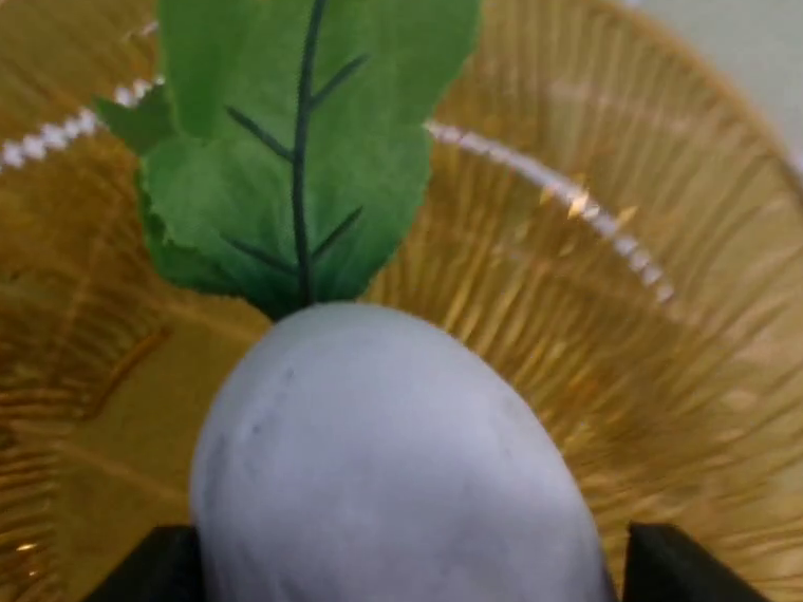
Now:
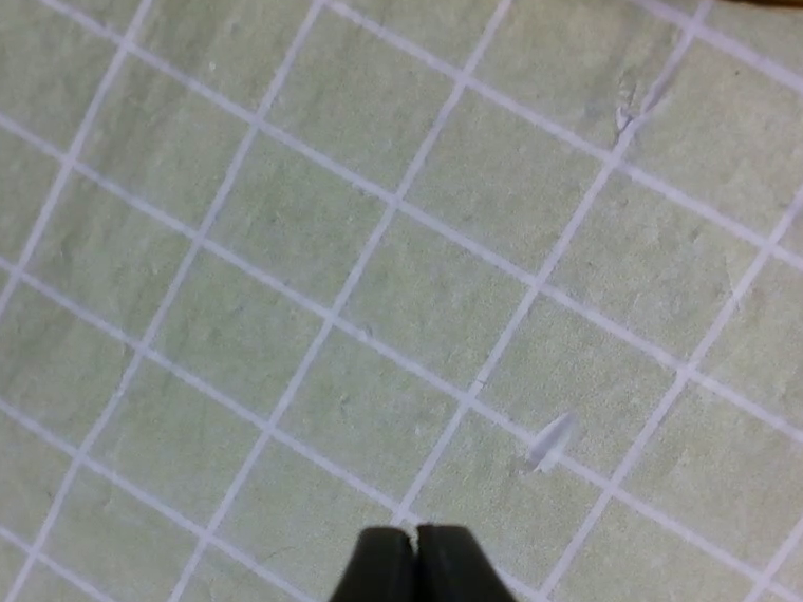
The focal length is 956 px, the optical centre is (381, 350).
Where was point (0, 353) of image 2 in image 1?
out of view
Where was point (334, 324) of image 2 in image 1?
out of view
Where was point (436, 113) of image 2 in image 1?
out of view
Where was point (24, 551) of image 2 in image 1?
out of view
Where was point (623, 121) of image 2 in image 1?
out of view
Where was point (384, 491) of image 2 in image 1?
out of view
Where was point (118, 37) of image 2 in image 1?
out of view
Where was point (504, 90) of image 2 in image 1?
out of view
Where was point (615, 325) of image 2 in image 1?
out of view
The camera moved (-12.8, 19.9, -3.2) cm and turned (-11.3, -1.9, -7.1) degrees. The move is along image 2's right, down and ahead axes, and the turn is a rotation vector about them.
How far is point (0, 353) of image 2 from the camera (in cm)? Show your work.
Match in image 1: out of view, so can't triangulate
Estimated depth ≈ 31.2 cm
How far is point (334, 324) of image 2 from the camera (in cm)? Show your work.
Match in image 1: out of view, so can't triangulate
Estimated depth ≈ 28.9 cm
